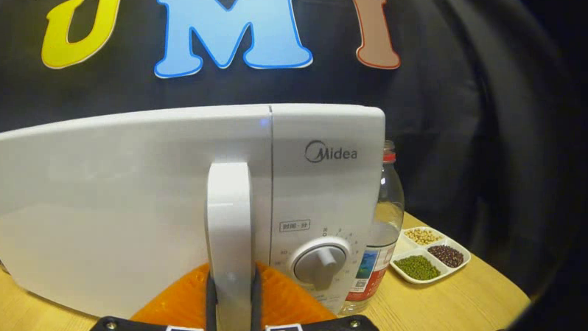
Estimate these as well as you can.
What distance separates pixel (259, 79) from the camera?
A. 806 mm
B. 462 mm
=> B.
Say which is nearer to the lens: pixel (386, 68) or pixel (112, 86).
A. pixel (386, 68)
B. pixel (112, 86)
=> B.
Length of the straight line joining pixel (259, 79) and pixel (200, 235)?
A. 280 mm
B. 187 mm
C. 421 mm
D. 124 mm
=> C.
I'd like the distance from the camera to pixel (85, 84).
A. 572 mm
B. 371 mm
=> B.
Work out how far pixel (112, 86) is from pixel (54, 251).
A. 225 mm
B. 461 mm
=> B.
